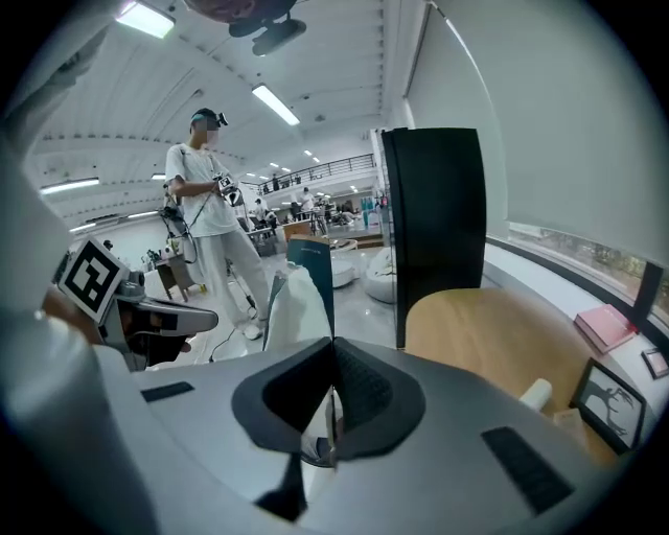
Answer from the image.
depth at the spot at (x=362, y=275) (inches)	75
Distance (the spot at (x=413, y=213), the spot at (x=362, y=275)) (inches)	55
measured distance the spot at (x=233, y=285) to the spot at (x=302, y=316) (inches)	110
